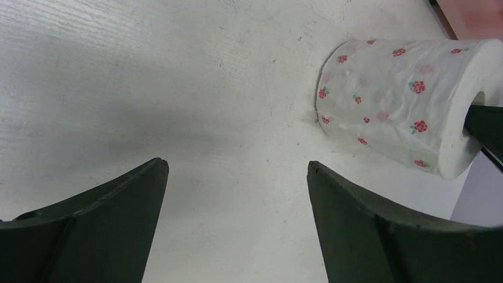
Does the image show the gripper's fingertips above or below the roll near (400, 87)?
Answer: Below.
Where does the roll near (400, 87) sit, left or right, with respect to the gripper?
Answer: Right.
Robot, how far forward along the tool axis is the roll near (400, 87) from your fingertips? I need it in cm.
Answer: 7.7 cm.
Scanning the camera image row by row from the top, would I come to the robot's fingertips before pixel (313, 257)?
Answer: Yes.
